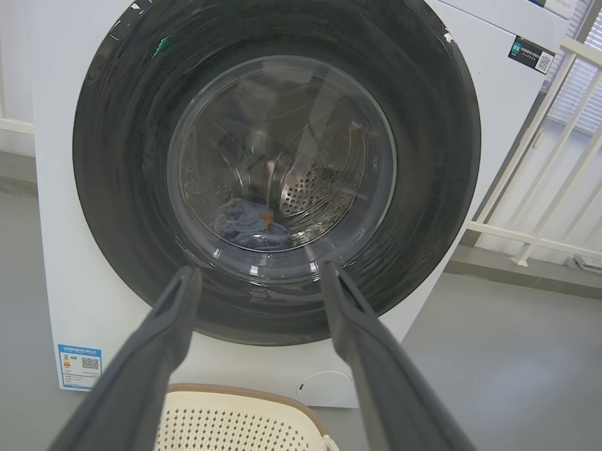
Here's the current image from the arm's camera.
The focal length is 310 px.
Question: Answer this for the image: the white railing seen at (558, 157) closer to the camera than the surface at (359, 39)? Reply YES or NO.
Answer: NO

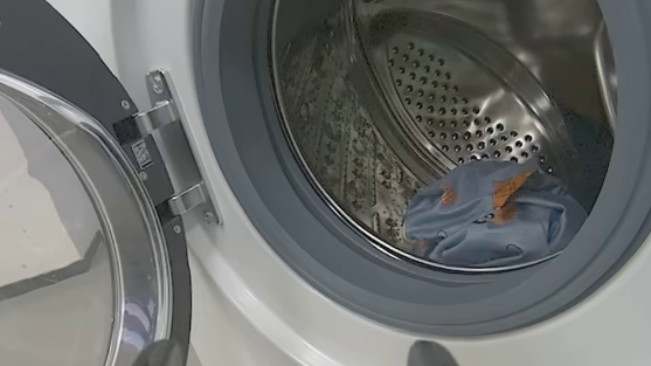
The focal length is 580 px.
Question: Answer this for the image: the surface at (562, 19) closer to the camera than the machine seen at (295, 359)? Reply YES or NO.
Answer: NO

